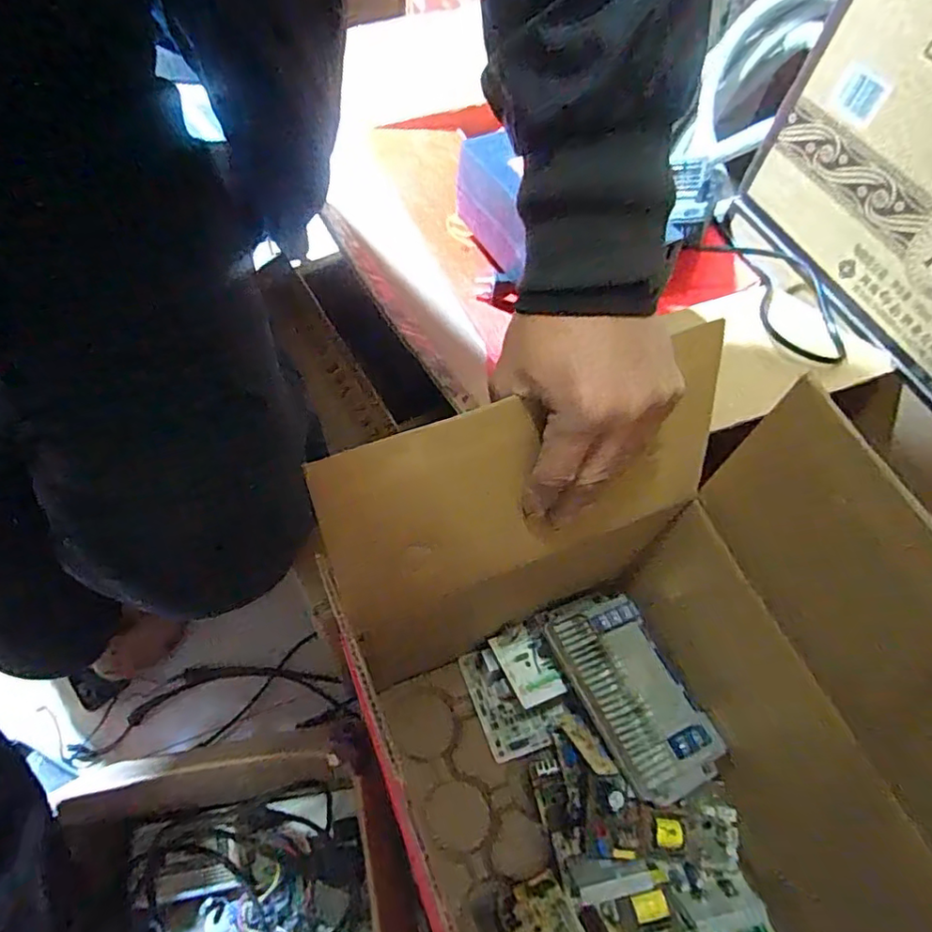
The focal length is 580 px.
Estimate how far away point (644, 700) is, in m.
0.491
